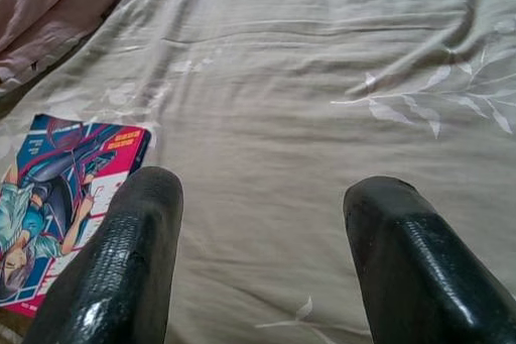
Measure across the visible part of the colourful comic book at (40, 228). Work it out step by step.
Physical size: about 20.8 cm
Edges: (0, 307), (96, 123)
Size in pixels = sqrt((96 - 0)^2 + (307 - 123)^2) = 208 px
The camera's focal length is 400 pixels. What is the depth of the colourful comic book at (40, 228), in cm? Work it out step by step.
Distance = focal length * physical size / size in pixels = 400 * 20.8 / 208 = 40.0 cm
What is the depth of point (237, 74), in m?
0.448
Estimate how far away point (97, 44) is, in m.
0.516
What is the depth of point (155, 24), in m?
0.509
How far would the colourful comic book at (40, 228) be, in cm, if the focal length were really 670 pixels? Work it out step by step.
Distance = focal length * physical size / size in pixels = 670 * 20.8 / 208 = 67.0 cm
